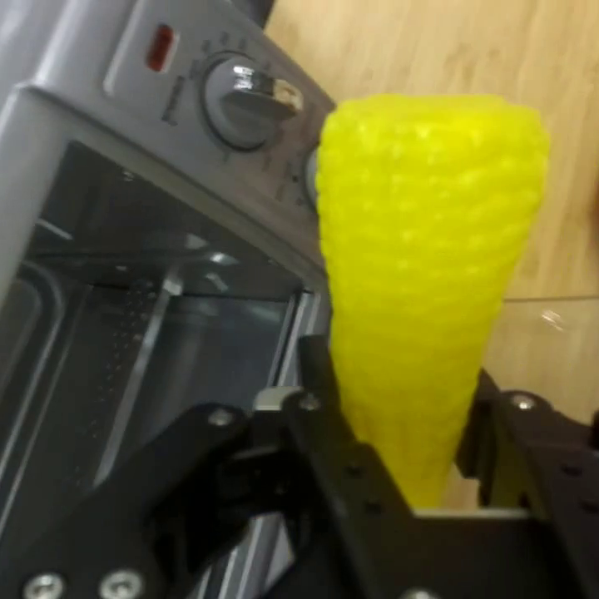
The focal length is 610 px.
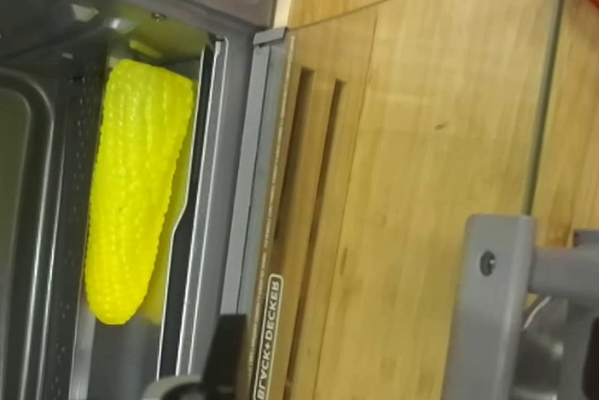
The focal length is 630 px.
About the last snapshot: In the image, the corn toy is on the left.
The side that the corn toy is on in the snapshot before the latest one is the right.
